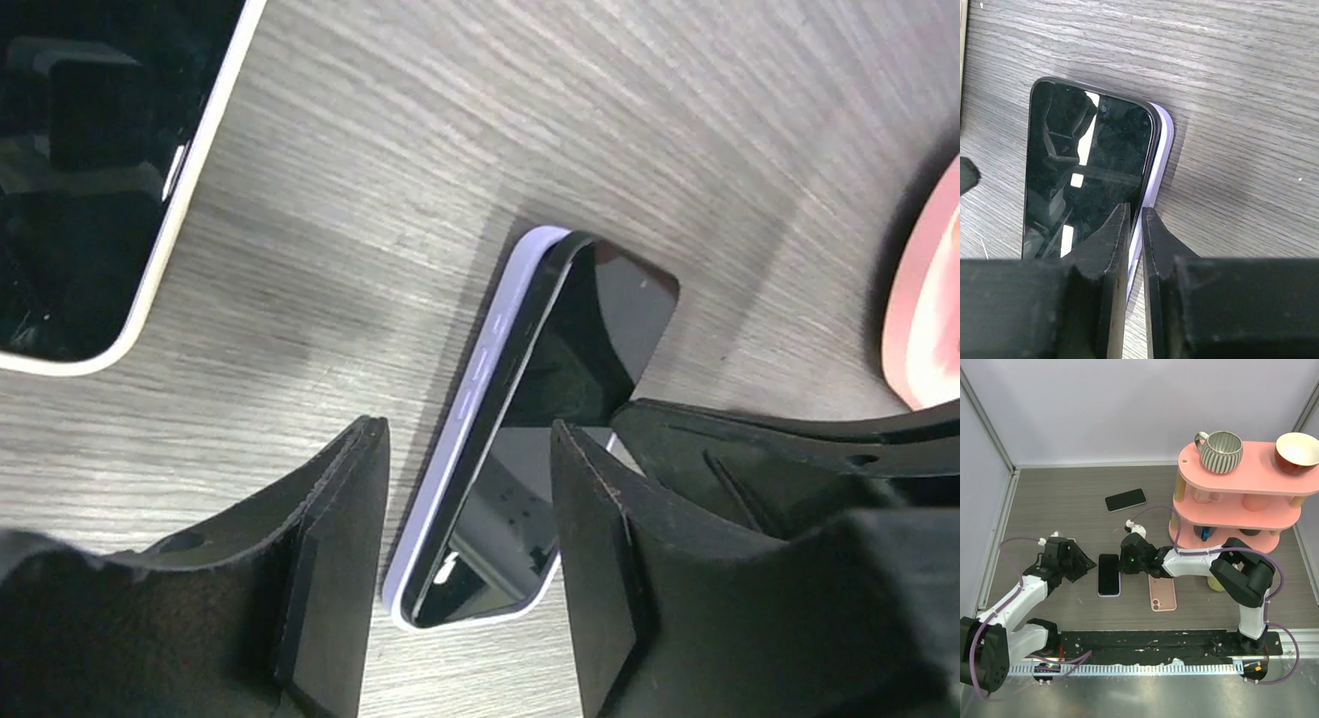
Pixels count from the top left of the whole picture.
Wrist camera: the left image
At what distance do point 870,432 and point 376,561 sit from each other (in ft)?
0.548

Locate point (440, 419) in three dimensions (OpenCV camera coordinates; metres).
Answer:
(-0.014, 0.019, 0.199)

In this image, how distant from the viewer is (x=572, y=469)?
4.49 inches

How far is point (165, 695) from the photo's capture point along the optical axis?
0.049m

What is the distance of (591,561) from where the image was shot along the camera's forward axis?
9.8cm

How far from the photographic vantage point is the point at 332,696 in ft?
0.297

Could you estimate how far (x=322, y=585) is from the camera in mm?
83

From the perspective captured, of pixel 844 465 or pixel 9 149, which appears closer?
pixel 9 149

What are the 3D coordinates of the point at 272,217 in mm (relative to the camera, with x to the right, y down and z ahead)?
(-53, -36, 147)

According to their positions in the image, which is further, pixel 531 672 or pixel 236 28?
pixel 531 672

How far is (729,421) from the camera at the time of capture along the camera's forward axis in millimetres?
212

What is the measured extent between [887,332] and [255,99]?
366 millimetres

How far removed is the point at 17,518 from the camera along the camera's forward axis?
13.7 centimetres

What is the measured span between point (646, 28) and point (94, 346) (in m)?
0.188

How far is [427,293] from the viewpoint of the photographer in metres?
0.180

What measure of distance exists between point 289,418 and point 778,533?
160mm

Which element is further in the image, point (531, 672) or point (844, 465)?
point (531, 672)
